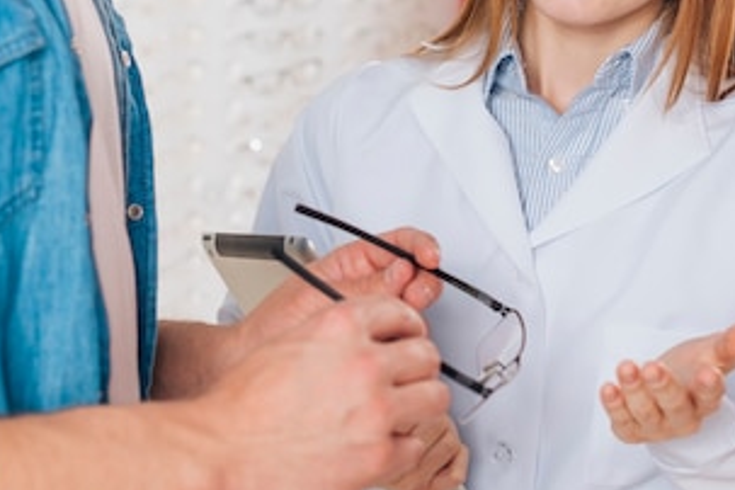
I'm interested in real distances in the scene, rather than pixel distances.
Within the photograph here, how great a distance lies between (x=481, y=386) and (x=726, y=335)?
0.66ft

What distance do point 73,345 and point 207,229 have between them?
70.8 inches

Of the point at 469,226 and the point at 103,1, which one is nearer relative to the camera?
the point at 103,1

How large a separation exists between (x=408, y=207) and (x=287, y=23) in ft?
4.38

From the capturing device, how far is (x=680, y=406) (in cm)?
128

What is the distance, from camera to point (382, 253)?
1364mm

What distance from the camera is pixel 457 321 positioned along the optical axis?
1600 mm

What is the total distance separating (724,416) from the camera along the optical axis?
1.38m

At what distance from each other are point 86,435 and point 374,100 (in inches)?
34.8

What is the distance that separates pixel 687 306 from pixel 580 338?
98mm

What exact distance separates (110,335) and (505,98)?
2.29ft

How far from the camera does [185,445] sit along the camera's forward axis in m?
0.91

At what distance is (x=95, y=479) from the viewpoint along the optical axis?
0.88 metres

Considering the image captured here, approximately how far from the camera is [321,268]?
1381 millimetres

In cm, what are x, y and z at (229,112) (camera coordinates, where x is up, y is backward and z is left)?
(23, -287, 24)

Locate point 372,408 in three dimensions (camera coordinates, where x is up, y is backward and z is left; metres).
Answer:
(-0.09, -0.96, 0.00)

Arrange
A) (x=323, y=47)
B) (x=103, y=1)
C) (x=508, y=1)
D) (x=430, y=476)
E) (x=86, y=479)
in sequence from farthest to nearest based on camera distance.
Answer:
(x=323, y=47)
(x=508, y=1)
(x=430, y=476)
(x=103, y=1)
(x=86, y=479)

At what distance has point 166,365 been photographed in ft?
4.44

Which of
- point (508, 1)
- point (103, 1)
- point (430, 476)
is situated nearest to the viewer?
point (103, 1)

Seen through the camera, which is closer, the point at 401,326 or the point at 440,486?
the point at 401,326

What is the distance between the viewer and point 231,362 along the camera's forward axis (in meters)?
1.32

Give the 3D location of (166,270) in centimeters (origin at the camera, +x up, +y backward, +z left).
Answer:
(-4, -282, 34)

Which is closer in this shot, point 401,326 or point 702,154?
point 401,326
